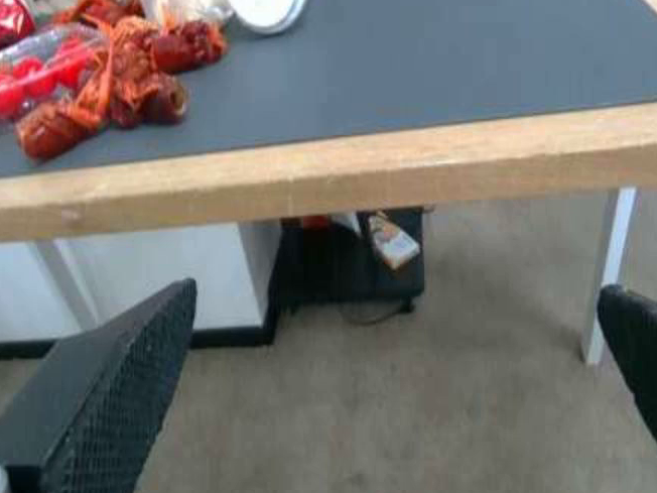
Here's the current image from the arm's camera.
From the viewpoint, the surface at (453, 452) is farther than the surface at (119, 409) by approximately 0.899 metres.
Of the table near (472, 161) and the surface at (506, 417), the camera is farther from the surface at (506, 417).
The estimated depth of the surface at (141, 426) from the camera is 0.092 metres.
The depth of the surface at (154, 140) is 0.364 metres.
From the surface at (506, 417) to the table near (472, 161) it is 0.867 metres.
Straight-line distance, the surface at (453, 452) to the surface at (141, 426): 0.984 metres.
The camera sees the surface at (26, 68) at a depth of 0.437 metres.
